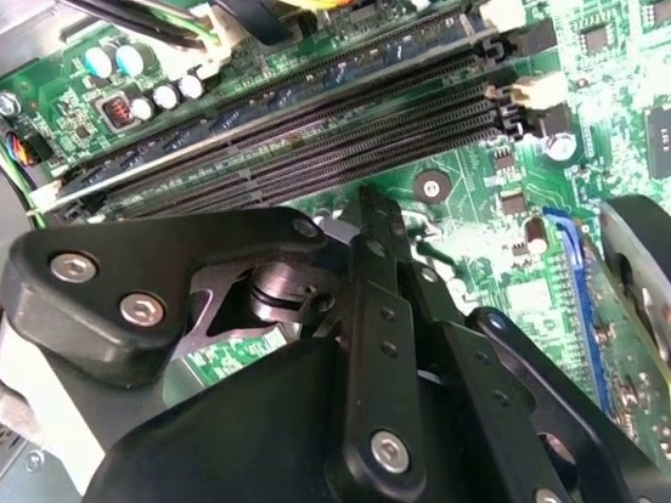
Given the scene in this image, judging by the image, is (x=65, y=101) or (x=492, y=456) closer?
(x=492, y=456)

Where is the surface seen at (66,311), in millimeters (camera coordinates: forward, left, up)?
(69, 39, -9)

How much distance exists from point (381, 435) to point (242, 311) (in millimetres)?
60

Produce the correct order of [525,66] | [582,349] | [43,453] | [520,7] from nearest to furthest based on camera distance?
1. [520,7]
2. [525,66]
3. [43,453]
4. [582,349]

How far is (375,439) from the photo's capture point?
0.216ft

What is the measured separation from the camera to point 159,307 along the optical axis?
0.252 feet

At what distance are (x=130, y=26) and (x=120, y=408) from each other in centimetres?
7.4

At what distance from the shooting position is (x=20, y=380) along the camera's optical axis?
0.075m

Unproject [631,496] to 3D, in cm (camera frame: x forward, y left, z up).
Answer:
(8.0, -5.0, -4.1)

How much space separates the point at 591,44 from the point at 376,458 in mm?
117

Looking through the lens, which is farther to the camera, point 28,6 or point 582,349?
point 582,349

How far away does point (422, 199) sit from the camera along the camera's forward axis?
0.154 meters

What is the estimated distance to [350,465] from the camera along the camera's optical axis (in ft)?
0.203

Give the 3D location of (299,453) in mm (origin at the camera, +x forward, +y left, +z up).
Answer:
(67, 5, -28)

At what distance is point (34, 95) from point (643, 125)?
0.606ft

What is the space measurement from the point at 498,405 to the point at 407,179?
85 mm

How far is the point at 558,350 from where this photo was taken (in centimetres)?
18.2

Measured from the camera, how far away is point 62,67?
147 mm

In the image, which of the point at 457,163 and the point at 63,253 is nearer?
the point at 63,253

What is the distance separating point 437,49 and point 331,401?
7.4 cm

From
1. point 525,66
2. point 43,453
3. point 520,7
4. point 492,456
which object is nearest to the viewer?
point 492,456

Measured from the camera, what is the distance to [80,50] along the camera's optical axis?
144 mm

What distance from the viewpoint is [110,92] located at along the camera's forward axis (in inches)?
5.81
